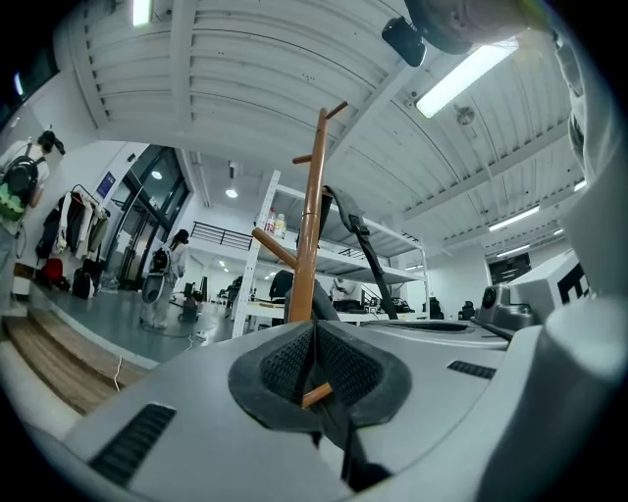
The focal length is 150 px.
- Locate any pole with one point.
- <308, 230>
